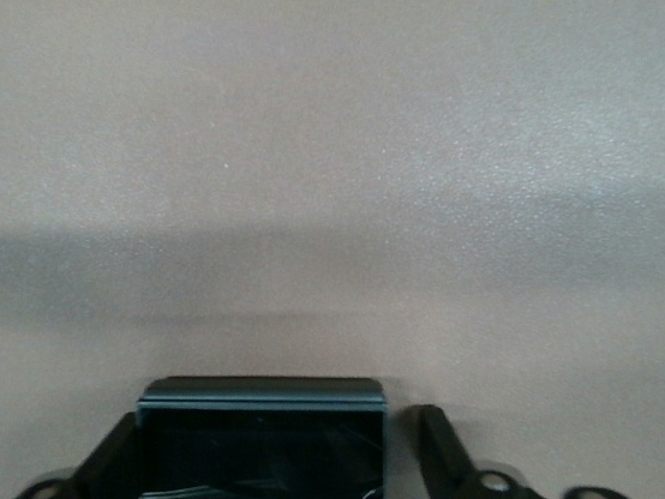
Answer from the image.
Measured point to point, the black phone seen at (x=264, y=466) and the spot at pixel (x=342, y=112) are 4.1 inches apart.
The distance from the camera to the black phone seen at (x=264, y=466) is 5.1 inches.
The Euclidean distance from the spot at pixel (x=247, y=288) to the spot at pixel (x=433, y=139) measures 2.8 inches.
